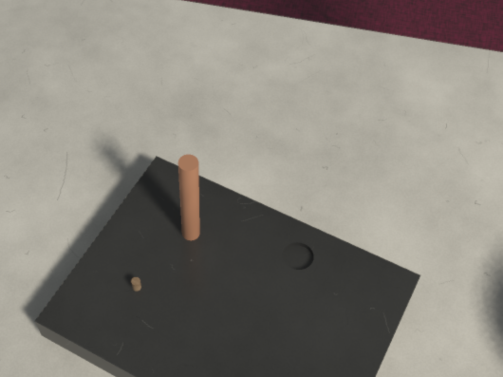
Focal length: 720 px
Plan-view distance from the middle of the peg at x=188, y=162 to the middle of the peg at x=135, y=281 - 41 mm
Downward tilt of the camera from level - 55 deg
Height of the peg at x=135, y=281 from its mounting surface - 6 mm
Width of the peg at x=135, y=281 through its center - 4 mm
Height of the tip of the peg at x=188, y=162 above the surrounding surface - 61 mm
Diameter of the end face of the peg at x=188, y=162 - 9 mm
